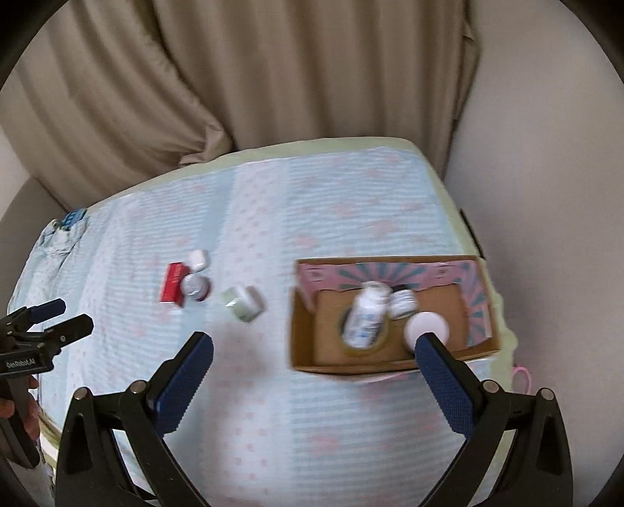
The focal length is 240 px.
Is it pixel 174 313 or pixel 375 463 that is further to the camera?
pixel 174 313

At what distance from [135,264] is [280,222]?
0.444m

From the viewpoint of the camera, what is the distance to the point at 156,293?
49.8cm

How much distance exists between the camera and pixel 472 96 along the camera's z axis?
45.9cm

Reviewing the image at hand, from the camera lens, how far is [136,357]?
0.416 m

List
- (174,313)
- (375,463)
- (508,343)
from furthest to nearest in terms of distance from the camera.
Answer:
(174,313) → (508,343) → (375,463)

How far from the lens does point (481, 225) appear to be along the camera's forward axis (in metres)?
0.600

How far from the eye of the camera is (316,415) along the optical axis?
0.335 m

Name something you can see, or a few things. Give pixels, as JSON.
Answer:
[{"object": "pale wall", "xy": [546, 156]}]

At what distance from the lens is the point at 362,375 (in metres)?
0.285

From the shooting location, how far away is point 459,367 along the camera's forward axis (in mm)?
73

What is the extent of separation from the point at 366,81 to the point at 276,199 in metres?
0.514

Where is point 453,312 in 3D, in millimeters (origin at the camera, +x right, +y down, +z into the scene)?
(259, 82, 378)

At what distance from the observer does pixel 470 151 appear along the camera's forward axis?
1.872 ft

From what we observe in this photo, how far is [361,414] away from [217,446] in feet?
0.868

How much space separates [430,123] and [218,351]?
0.932 meters

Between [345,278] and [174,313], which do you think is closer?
[345,278]

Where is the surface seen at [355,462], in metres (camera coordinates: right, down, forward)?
(0.068, 0.307, 0.279)
